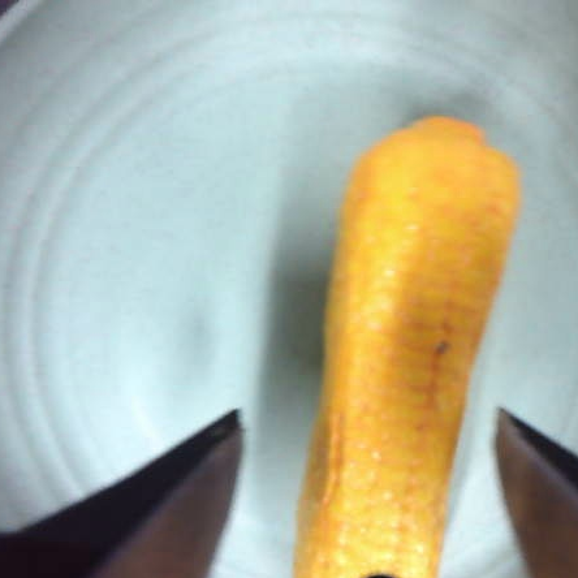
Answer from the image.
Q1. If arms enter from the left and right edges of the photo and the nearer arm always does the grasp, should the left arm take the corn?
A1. no

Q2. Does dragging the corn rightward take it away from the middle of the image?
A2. yes

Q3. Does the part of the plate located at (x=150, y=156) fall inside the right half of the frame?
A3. no

